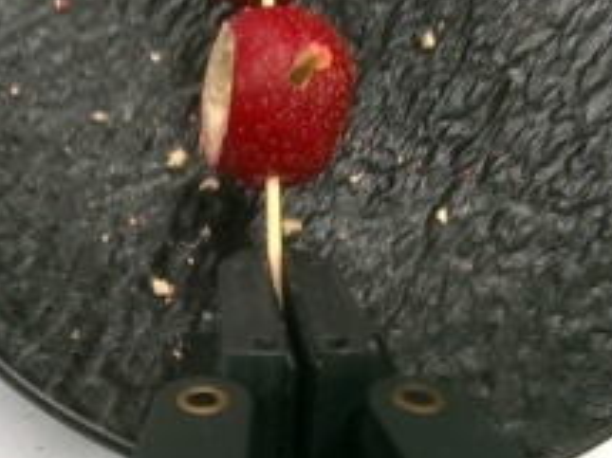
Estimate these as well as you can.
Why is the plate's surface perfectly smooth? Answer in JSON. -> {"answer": "It isn't smooth; the plate has a rough, rippled texture."}
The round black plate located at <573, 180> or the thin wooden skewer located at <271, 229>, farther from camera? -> The round black plate is the farther one.
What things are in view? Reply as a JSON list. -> ["red fruit", "thin wooden stick", "black gripper", "textured black plate", "pale crumbs"]
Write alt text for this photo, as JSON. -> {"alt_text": "A black gripper holds a thin wooden stick with a red fruit on it, over a textured black plate scattered with crumbs."}
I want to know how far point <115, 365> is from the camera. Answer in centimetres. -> Looks like 10.8 centimeters.
